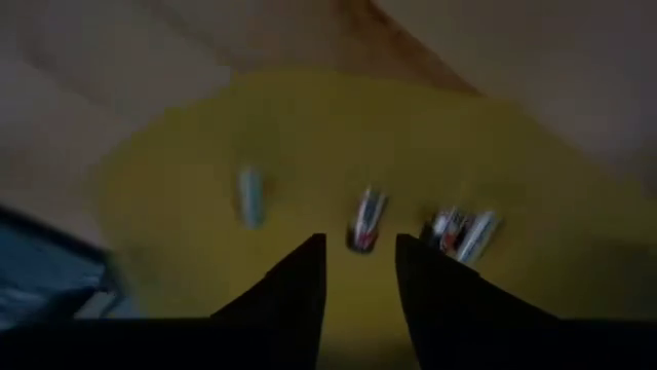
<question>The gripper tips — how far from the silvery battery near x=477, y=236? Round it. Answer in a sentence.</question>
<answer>I'd put it at 7cm.</answer>
